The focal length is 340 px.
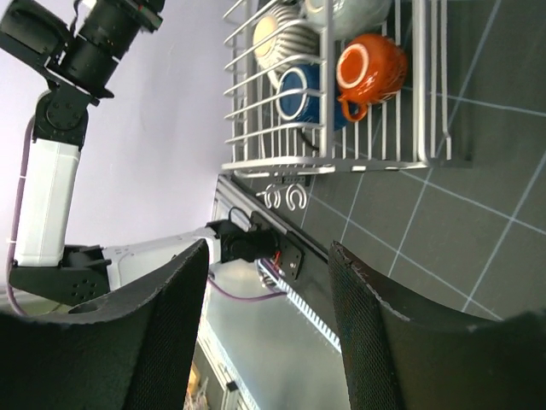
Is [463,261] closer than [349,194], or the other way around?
[463,261]

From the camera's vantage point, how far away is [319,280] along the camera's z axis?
0.619 meters

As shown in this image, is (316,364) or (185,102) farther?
(185,102)

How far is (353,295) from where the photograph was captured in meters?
0.101

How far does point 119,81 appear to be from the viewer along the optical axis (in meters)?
0.722

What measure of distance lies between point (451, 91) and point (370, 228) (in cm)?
22.0

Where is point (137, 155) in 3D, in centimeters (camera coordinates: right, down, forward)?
(-33.3, -11.9, 81.2)

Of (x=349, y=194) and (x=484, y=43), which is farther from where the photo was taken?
(x=349, y=194)

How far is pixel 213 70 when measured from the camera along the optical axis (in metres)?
0.820

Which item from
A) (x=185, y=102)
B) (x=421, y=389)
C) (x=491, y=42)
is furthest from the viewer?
(x=185, y=102)

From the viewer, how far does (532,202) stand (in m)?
0.345

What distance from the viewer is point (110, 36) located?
422mm

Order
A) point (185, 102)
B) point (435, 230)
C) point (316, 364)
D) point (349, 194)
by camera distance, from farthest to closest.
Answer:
point (185, 102) → point (316, 364) → point (349, 194) → point (435, 230)

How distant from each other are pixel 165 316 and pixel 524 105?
0.413 metres

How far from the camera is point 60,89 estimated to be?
1.361ft

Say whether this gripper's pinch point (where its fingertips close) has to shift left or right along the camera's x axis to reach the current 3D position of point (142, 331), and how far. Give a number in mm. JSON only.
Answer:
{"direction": "left", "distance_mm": 26}

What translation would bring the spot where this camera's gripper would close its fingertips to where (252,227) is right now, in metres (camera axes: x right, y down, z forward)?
(-0.050, 0.036, 0.645)

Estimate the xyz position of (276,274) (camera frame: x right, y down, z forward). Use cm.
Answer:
(0.6, 15.3, 73.4)

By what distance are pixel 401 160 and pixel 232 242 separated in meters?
0.335

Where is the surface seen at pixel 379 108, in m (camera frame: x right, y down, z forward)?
(0.155, -0.143, 0.492)

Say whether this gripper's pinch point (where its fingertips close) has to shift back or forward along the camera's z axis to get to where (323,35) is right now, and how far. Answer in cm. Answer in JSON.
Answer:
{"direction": "forward", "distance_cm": 14.4}

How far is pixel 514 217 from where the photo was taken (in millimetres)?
358

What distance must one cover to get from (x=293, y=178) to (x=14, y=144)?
573 mm

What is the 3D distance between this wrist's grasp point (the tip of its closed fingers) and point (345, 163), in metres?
0.188

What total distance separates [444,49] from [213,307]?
893mm

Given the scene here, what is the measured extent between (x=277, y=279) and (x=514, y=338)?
2.323 ft

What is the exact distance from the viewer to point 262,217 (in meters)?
0.766
